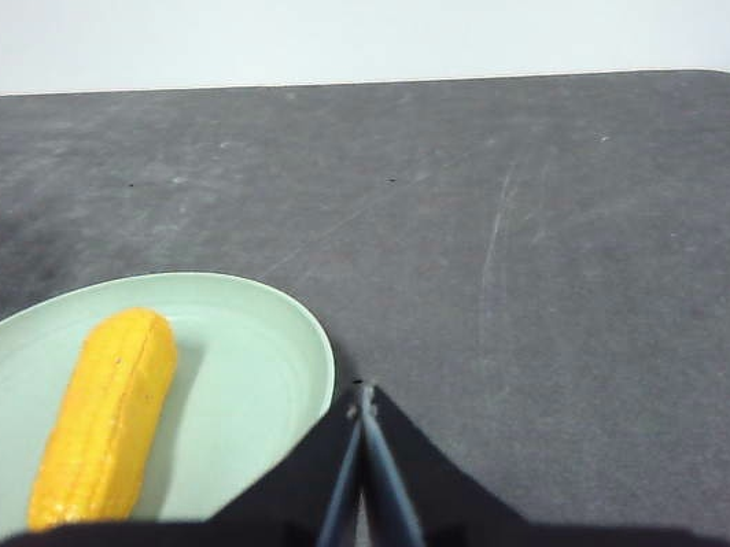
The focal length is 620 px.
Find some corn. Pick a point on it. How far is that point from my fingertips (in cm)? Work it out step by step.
Where the fingertips would meet: at (363, 402), depth: about 13.4 cm
Corn: at (107, 416), depth: about 24.9 cm
Forward = object depth - fingertip depth = 24.9 - 13.4 = 11.5 cm
Right of the fingertips: about -10.3 cm
Down from the fingertips: about 2.7 cm
Distance = sqrt(forward^2 + right^2 + down^2) = sqrt(11.5^2 + (-10.3)^2 + 2.7^2) = 15.7 cm
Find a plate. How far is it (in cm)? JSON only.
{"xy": [258, 369], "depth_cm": 31.9}
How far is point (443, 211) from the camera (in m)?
0.46
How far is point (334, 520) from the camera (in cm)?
8.9
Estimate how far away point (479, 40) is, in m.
0.72
